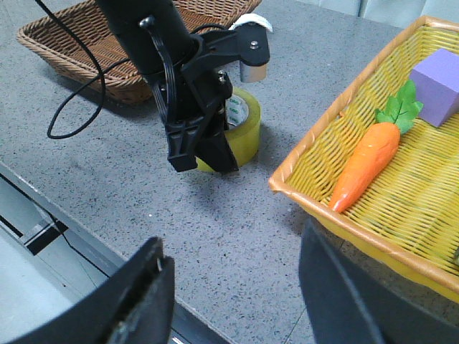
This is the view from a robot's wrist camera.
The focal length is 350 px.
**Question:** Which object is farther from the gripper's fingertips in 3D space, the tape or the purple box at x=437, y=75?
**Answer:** The purple box

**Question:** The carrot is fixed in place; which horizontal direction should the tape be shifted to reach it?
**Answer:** Right

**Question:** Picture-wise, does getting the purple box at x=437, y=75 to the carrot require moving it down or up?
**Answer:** Down

